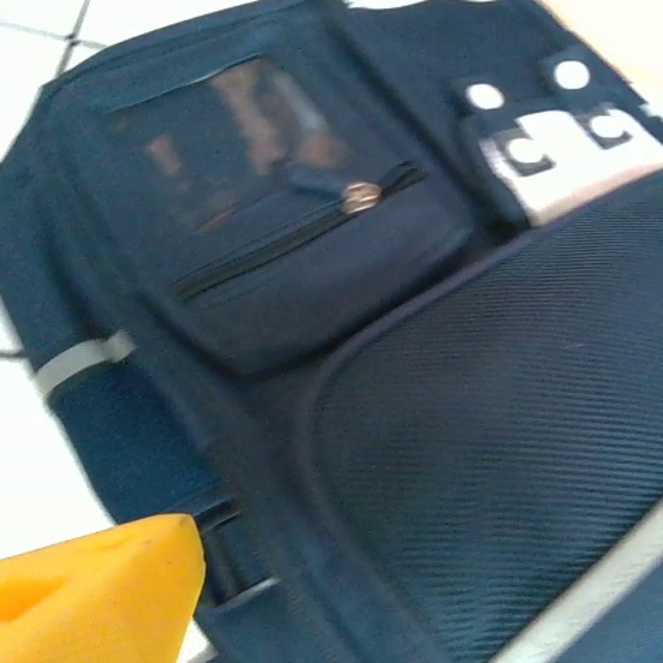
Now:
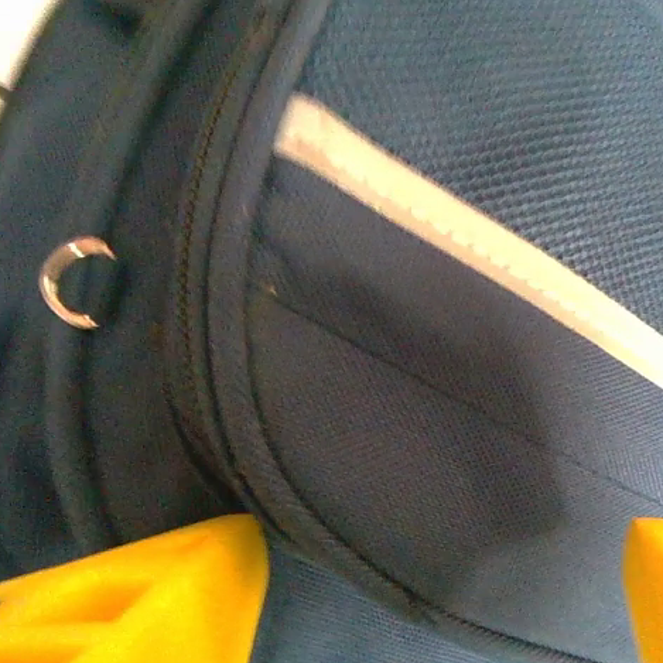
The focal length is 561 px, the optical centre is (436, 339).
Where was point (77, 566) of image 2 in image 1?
on the gripper
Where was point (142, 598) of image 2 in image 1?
on the gripper
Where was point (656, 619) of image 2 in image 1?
on the gripper
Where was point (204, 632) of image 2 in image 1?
on the gripper
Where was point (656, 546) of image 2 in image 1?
on the gripper
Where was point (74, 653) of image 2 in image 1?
on the gripper
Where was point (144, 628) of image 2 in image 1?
on the gripper
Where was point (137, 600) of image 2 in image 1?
on the gripper
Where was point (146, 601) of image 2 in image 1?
on the gripper
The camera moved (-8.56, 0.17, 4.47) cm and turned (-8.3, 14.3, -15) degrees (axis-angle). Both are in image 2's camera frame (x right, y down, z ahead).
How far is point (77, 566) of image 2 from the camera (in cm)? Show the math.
Same point in image 1: it moves with the camera, so can't triangulate
Depth by eye ≈ 7.3 cm
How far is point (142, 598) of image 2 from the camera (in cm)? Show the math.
Same point in image 1: it moves with the camera, so can't triangulate
Depth by eye ≈ 6.6 cm
